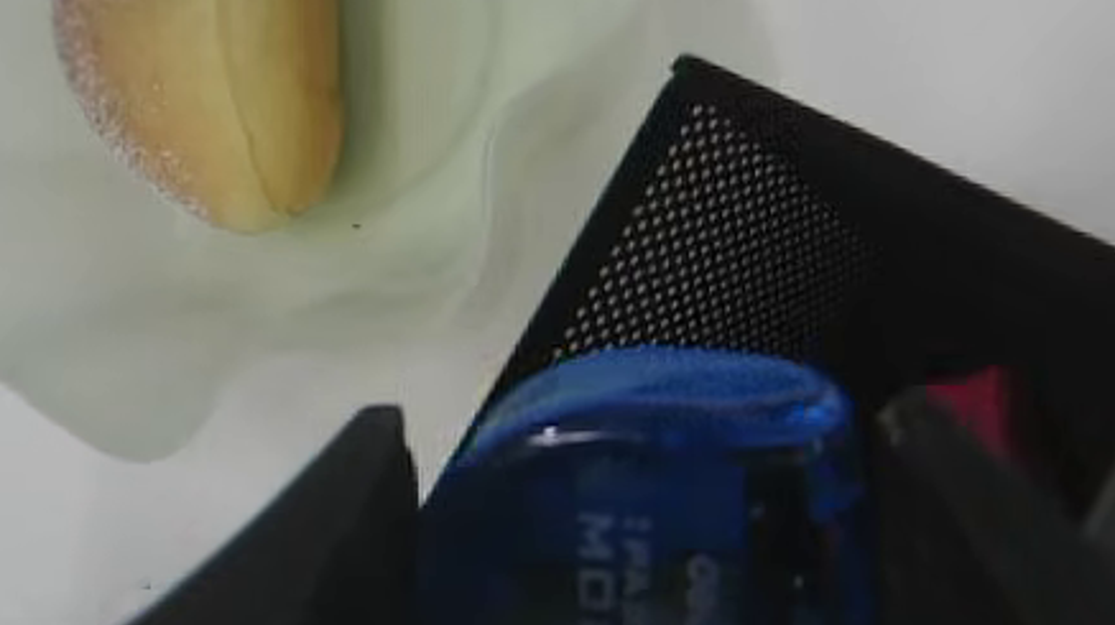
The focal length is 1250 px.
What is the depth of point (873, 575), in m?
0.111
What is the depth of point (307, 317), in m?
0.322
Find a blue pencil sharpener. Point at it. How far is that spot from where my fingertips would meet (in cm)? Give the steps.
Where the fingertips would meet: at (632, 435), depth ≈ 12.1 cm
Blue pencil sharpener: at (646, 565), depth ≈ 10.7 cm
Forward = object depth − fingertip depth = 10.7 − 12.1 = -1.4 cm
Right of the fingertips ≈ 0.1 cm
Down from the fingertips ≈ 0.8 cm
Distance = √(forward² + right² + down²) = √((-1.4)² + 0.1² + 0.8²) = 1.6 cm
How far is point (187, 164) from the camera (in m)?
0.298
